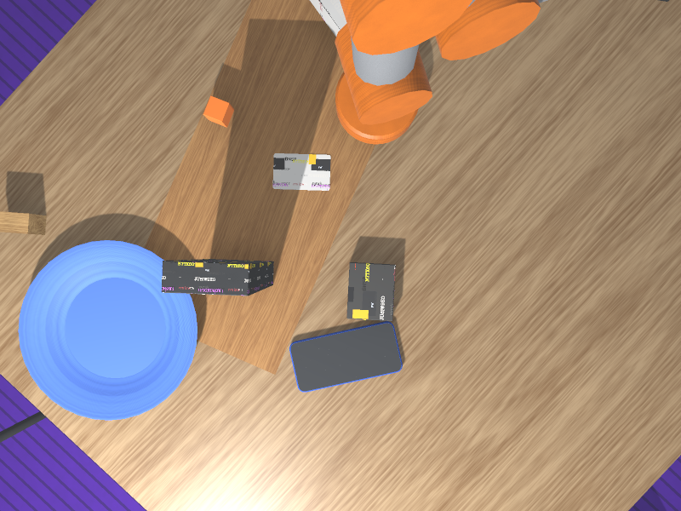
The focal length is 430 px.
<question>Camera distance of the box at x=371, y=291?</question>
<answer>62.8 cm or so.</answer>
<question>Tell me the distance between the camera and the spot at pixel x=10, y=408.</question>
<answer>That's 150.3 cm.</answer>
<question>The block at x=22, y=223 is how far from the camera?</question>
<answer>Looks like 62.1 cm.</answer>
<question>Report the depth value at the cube at x=219, y=111.</question>
<answer>Around 62.4 cm.</answer>
<question>depth of the spot at pixel x=214, y=465</question>
<answer>Roughly 65.6 cm.</answer>
<question>Measure how far the cube at x=219, y=111 and the block at x=22, y=223 are from each other.</question>
<answer>They're about 32.6 cm apart.</answer>
